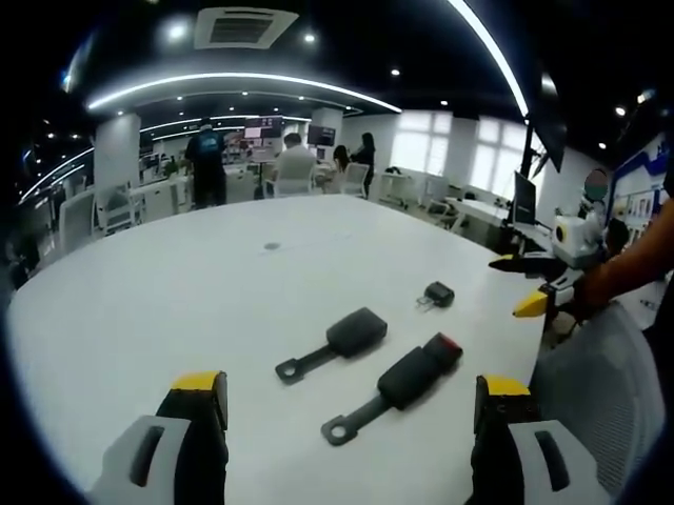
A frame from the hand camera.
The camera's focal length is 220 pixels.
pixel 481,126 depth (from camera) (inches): 135.2
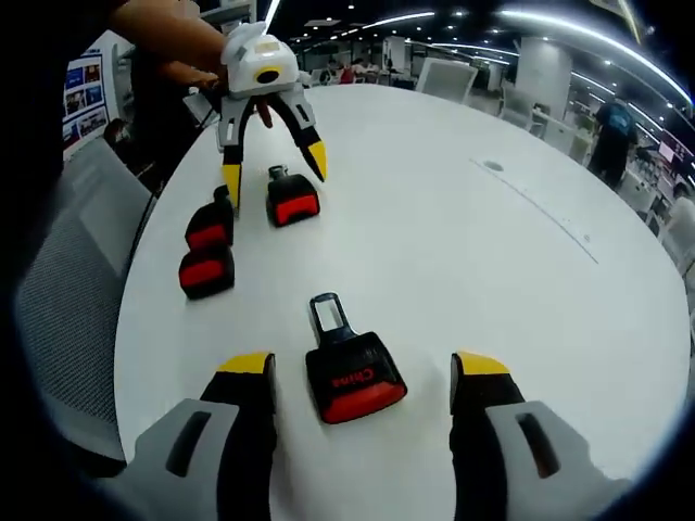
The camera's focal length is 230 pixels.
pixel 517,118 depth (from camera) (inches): 68.3
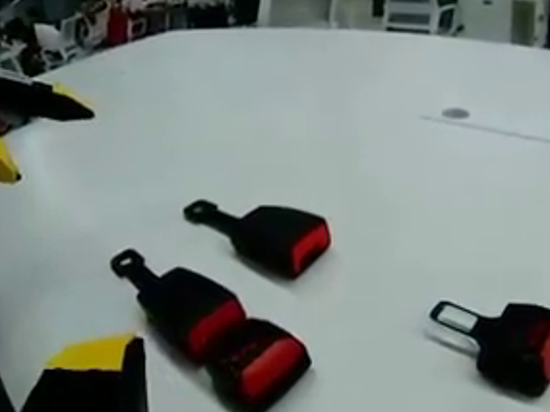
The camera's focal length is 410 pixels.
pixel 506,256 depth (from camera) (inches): 11.0
